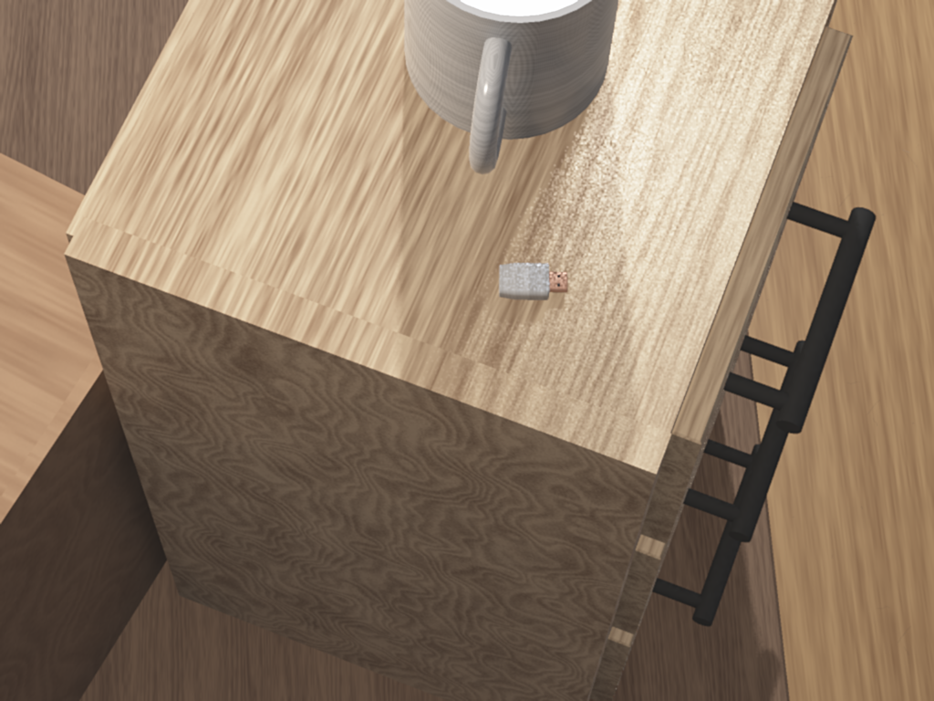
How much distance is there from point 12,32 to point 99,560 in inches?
16.35

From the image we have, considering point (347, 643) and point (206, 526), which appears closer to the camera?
point (206, 526)

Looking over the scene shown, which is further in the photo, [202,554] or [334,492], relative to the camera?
[202,554]

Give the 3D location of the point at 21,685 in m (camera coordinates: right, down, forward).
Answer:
(-0.222, 0.167, 1.042)

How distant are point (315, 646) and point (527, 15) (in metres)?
0.524

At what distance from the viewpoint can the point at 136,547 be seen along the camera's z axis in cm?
111.8

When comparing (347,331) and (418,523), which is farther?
(418,523)

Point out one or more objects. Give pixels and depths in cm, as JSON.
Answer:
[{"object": "mug", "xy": [508, 57], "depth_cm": 74.4}]

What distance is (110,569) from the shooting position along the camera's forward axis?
1.093 metres

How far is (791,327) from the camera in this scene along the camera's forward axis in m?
1.965

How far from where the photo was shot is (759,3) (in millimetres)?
840

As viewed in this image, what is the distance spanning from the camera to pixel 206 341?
0.810m

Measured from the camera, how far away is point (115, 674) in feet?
3.806

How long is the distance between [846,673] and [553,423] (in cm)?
113.8

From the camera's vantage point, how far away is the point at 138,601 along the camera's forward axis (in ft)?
3.845

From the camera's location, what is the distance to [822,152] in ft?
6.698

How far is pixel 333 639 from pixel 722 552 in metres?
0.216

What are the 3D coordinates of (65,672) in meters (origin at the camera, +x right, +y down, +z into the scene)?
(-0.212, 0.170, 1.103)
